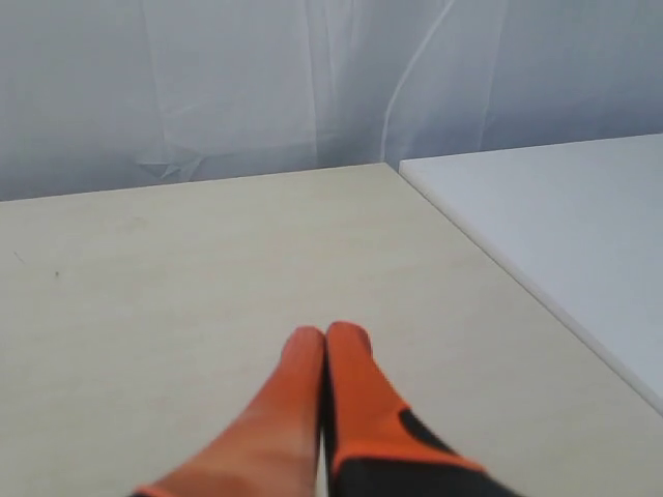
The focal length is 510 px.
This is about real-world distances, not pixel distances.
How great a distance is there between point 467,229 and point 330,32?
1.084 ft

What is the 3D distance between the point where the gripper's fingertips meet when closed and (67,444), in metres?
0.293

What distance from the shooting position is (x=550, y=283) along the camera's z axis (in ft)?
1.706

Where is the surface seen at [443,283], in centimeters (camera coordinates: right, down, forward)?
(11.6, 5.8, 52.3)

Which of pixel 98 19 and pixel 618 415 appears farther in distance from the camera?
pixel 98 19

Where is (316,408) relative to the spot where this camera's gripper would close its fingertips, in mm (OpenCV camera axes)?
(-2, -2, -35)

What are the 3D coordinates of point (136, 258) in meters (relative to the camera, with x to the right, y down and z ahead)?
(-0.196, 0.032, 0.518)

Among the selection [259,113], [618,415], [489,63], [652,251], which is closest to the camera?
[618,415]

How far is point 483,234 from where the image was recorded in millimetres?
596

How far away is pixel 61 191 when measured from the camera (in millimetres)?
703

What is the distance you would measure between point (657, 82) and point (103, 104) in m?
0.938

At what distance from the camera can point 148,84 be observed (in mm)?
665

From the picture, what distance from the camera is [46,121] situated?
0.650m

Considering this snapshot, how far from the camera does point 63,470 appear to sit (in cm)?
31.9

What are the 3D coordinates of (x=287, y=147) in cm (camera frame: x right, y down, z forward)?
(-6.5, -12.1, 77.8)

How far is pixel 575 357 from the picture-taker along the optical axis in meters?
0.441

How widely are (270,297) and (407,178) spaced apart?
0.351 meters

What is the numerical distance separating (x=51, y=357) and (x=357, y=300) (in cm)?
25.9

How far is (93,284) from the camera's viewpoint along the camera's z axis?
476 millimetres

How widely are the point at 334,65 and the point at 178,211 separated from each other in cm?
31.0

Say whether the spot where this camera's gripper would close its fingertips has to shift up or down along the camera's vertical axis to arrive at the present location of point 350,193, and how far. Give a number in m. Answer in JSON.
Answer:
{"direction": "up", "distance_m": 0.078}

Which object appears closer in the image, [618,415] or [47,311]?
[618,415]

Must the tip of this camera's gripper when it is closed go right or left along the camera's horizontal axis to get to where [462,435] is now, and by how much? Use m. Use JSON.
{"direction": "right", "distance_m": 0.095}

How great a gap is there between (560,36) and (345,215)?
1.641 ft

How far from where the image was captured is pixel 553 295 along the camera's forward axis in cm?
50.2

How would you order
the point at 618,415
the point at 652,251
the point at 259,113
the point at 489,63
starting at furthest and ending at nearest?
the point at 489,63 > the point at 259,113 > the point at 652,251 > the point at 618,415

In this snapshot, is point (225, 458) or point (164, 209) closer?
point (225, 458)
